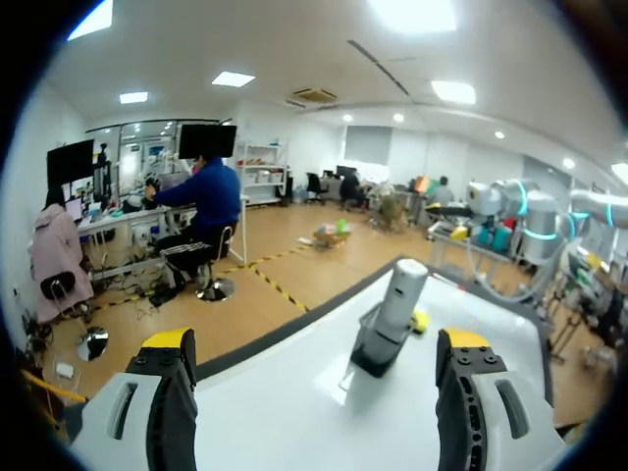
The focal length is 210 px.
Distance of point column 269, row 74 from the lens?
2.451 m

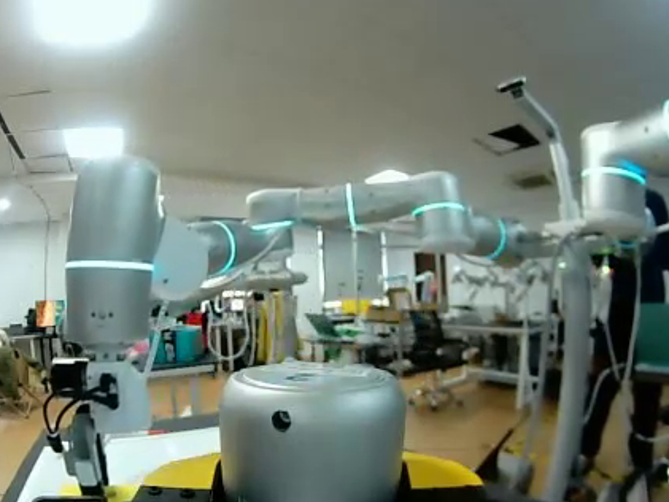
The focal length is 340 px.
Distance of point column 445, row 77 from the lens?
2.186 m

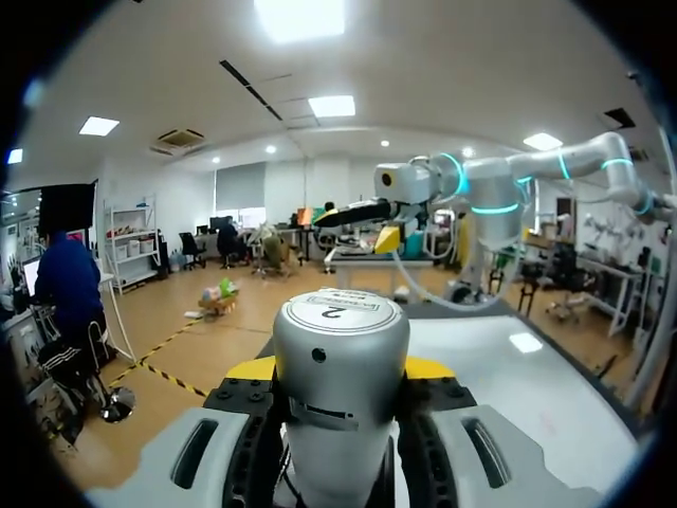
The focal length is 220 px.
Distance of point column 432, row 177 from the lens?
0.361 m

